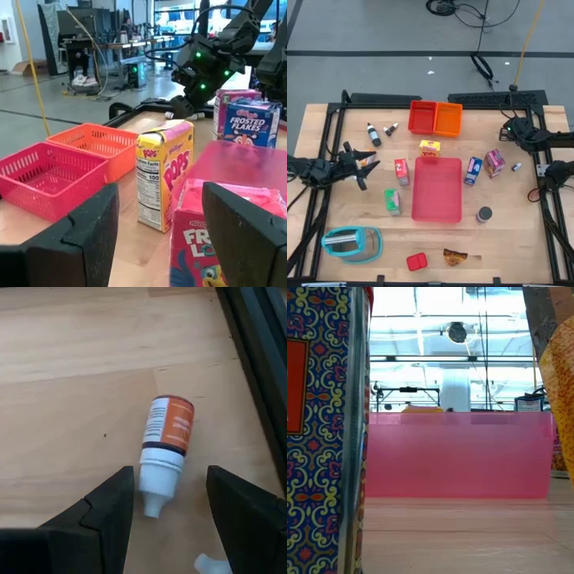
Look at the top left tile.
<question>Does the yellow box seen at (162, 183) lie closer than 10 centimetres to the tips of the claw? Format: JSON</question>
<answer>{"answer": false}</answer>
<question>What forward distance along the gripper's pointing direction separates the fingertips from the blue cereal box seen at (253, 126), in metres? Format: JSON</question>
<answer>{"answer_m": 0.286}</answer>
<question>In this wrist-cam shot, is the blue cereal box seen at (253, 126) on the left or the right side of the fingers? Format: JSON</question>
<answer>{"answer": "right"}</answer>
